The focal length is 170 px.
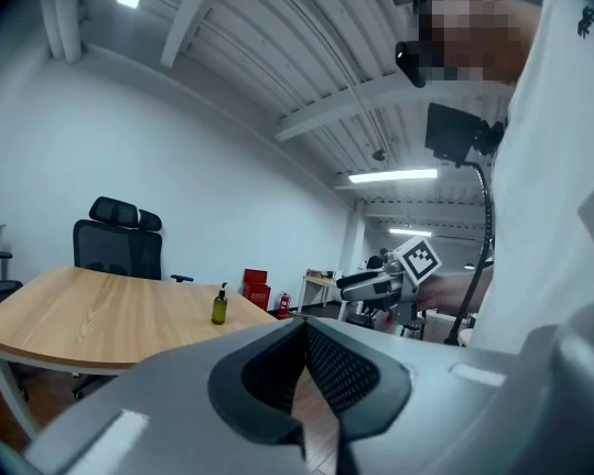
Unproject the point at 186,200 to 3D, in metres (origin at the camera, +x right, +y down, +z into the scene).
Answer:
(-0.942, -0.321, 1.289)

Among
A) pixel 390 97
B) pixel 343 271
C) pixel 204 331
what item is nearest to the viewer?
pixel 204 331

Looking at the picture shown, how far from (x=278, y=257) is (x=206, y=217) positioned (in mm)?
999

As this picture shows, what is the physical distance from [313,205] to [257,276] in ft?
4.401

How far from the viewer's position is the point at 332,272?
2.712 m

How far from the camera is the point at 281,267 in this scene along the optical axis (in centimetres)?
217.5

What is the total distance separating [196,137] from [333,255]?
2757 mm

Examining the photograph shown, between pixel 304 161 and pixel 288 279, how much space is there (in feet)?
5.381

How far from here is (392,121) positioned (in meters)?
1.301

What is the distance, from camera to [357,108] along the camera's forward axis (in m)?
1.073

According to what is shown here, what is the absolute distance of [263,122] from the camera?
63.24 inches

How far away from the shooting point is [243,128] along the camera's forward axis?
1530mm

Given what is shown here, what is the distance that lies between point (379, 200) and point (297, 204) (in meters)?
2.147

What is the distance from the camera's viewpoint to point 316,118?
130.4cm

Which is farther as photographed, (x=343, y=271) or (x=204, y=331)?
(x=343, y=271)

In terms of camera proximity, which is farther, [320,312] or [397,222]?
[397,222]

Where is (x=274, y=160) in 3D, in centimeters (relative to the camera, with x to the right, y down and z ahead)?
(-27.2, -92.1, 189.4)

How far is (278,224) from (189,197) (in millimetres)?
1047

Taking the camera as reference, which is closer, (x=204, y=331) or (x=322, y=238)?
(x=204, y=331)

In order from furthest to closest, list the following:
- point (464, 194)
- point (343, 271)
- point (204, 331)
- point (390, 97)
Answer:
point (343, 271)
point (464, 194)
point (390, 97)
point (204, 331)

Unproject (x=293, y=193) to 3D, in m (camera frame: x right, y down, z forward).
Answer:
(-0.048, -0.587, 2.179)

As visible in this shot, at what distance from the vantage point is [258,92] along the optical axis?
1.340 m

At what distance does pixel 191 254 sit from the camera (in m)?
1.363
